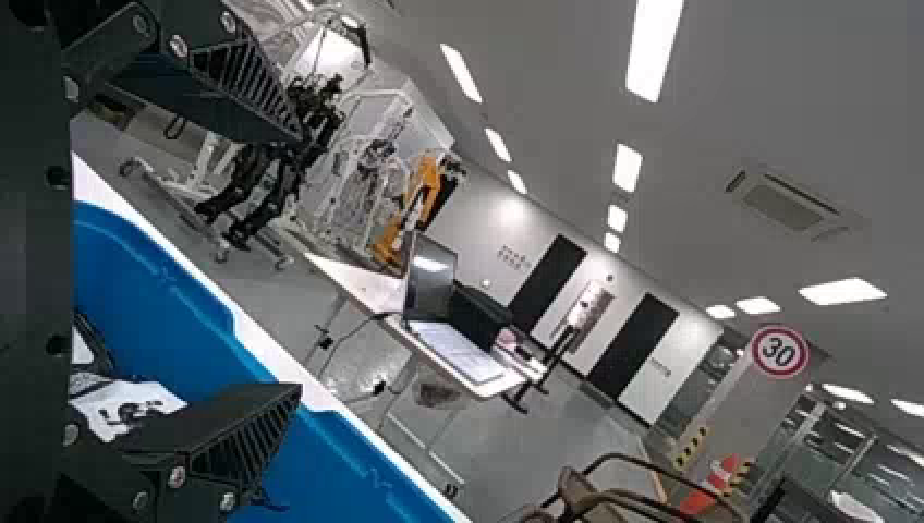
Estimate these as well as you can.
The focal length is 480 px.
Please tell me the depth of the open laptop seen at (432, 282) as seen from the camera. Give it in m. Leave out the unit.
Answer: 1.328
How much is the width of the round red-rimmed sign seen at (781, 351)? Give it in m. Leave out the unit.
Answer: 0.499
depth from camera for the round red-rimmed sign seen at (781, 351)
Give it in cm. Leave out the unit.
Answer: 416.5
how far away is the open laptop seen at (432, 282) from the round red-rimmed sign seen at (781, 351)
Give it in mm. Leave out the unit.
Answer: 4104
